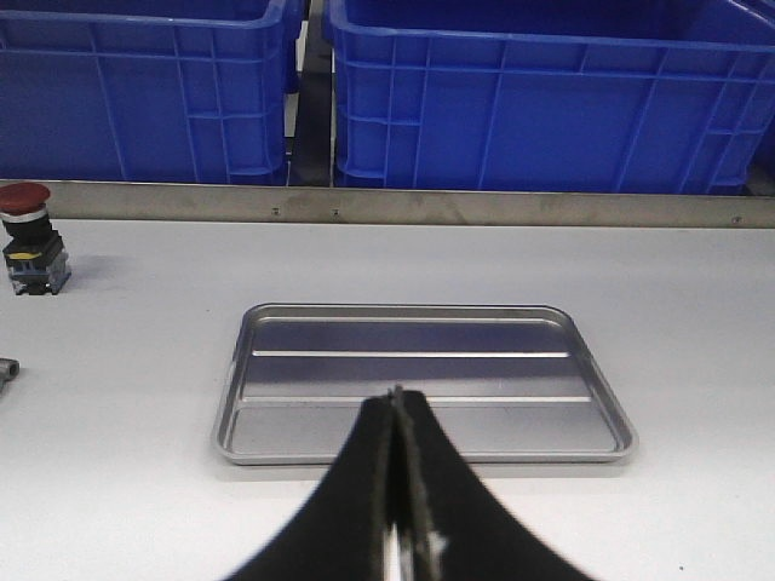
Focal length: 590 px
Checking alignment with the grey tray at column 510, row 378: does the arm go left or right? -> right
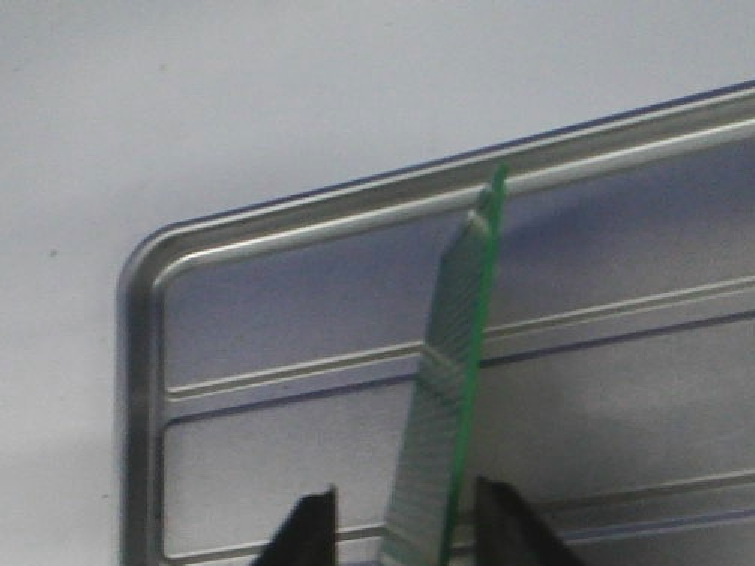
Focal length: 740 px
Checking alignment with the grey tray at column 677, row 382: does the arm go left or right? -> right
